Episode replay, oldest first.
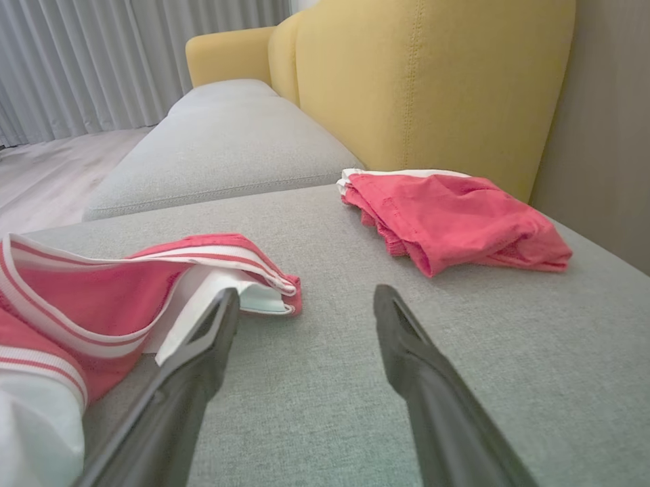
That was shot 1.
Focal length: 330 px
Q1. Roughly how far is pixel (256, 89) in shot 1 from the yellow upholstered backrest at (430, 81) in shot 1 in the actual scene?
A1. 1484 mm

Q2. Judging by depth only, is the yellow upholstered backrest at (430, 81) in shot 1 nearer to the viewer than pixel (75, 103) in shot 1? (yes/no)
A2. Yes

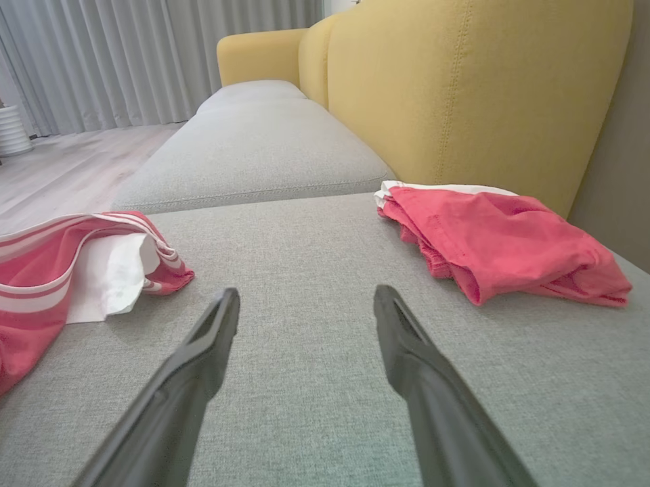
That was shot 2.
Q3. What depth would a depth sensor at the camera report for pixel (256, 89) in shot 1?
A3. 1824 mm

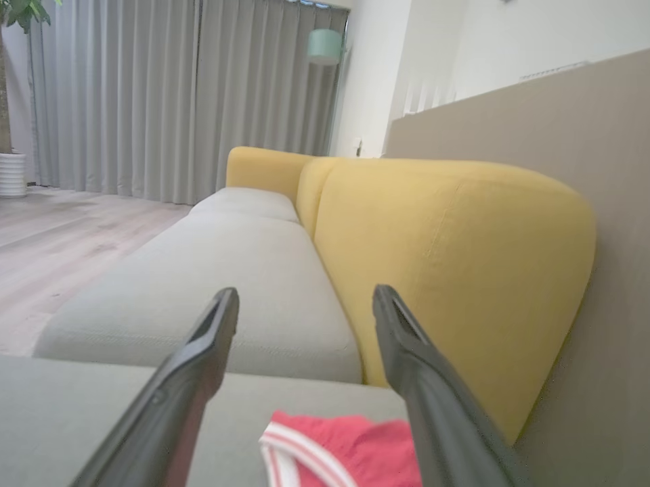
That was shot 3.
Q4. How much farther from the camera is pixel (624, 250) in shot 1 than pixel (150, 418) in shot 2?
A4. 490 mm

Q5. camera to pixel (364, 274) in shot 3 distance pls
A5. 747 mm

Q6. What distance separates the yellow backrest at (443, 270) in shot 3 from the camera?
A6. 517 mm

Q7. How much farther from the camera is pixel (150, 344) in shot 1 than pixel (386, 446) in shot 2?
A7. 36 mm

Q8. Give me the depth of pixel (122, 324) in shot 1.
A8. 182 mm

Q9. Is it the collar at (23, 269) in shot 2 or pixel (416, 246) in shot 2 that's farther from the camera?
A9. Pixel (416, 246) in shot 2

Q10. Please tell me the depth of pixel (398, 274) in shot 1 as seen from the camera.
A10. 263 mm

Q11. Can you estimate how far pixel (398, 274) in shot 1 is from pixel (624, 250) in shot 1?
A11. 509 mm

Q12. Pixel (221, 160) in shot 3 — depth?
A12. 3535 mm

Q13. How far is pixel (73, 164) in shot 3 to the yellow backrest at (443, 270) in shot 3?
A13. 4003 mm

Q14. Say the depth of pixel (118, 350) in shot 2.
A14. 200 mm

